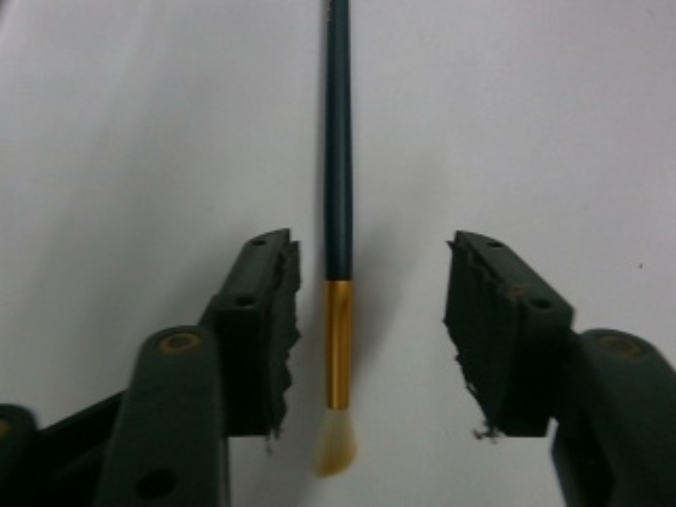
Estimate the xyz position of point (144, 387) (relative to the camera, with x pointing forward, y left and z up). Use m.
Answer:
(0.061, 0.026, -0.018)

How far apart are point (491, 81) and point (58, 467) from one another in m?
0.136

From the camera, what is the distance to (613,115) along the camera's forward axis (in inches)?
5.41

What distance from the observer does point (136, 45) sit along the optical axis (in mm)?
126

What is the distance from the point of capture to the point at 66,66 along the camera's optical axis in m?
0.125

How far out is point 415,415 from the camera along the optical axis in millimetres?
135

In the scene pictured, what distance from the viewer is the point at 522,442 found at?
0.452ft

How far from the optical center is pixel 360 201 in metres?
0.132

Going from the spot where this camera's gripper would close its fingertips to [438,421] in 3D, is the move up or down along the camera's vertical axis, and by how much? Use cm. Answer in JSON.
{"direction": "down", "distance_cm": 4.2}

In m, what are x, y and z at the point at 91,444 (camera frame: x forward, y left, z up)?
(0.064, 0.035, -0.027)

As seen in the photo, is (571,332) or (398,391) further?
(398,391)

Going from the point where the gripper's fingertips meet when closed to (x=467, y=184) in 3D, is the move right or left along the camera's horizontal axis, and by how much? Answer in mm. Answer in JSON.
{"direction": "right", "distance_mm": 30}

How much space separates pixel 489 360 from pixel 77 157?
11.8 centimetres

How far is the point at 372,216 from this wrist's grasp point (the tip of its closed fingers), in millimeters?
26

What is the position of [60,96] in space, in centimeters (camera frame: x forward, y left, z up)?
(12.5, 7.7, 4.4)

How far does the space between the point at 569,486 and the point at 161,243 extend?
110 millimetres

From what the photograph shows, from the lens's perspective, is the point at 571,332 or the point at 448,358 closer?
the point at 571,332

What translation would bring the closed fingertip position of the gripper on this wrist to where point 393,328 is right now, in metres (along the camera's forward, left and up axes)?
(0.020, -0.009, -0.014)

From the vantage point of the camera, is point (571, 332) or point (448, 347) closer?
point (571, 332)

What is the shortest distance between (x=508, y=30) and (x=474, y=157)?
0.038m

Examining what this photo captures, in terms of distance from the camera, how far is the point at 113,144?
12.6 centimetres

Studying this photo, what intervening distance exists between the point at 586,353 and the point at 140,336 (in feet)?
0.363

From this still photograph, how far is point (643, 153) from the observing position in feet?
0.455

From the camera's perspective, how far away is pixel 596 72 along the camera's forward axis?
13.7 cm
